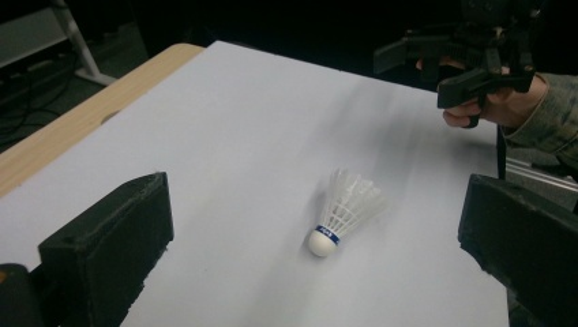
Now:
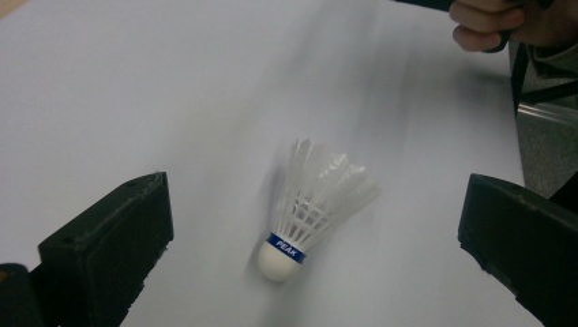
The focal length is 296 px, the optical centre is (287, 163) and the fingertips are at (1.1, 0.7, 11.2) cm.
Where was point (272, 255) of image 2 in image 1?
[318, 238]
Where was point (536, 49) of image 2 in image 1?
[505, 128]
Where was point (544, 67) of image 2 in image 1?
[511, 139]
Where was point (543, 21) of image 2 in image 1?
[499, 112]
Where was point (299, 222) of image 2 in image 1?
[338, 219]
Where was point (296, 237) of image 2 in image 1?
[335, 227]
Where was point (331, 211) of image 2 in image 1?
[358, 214]
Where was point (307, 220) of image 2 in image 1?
[343, 218]
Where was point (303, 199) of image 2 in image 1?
[340, 204]
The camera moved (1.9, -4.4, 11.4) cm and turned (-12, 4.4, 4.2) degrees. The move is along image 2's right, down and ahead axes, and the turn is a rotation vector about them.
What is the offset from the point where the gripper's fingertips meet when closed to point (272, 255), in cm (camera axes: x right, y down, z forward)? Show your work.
In image 1: (318, 238)
Lens distortion: small
With the camera's turn undone = (318, 238) rotated by (12, -4.4, -4.2) degrees = (298, 173)
Disparity in y = 173 − 255 = -82 px
Pixels from centre = 173 − 163 = 10 px
Depth = (focal length × move down − pixels from centre × move ahead) ÷ disparity = (296 × (-4.4) − 10 × 11.4) ÷ (-82) = (-1302.4 − 114) ÷ (-82) = -1416.4 ÷ (-82) = 17.3 cm
Right of the camera = (x − centre x) × depth ÷ focal length = (272 − 287) × 17.3 ÷ 296 = -0.9 cm
Down from the camera = (y − centre y) × depth ÷ focal length = (255 − 163) × 17.3 ÷ 296 = 5.4 cm
Offset = (right, down, depth) − fingertips = (-0.9, 5.4, 17.3) − (1.1, 0.7, 11.2) = (-2.0, 4.7, 6.1) cm
Between the fingers? no
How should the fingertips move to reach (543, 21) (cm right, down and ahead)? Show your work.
In image 1: (499, 112)
Lens distortion: small
With the camera's turn undone = (499, 112) rotated by (12, -4.4, -4.2) degrees = (472, 34)
Disparity in x = 472 − 543 = -71 px
Pixels from centre = 472 − 287 = 185 px
Depth = (focal length × move right − pixels from centre × move ahead) ÷ disparity = (296 × 1.9 − 185 × 11.4) ÷ (-71) = (562.4 − 2109) ÷ (-71) = -1546.6 ÷ (-71) = 21.8 cm
Right of the camera ≈ 19.0 cm
Down from the camera ≈ -10.6 cm
Offset = (right, down, depth) − fingertips = (19.0, -10.6, 21.8) − (1.1, 0.7, 11.2) = (17.9, -11.3, 10.6) cm
Between the fingers? no
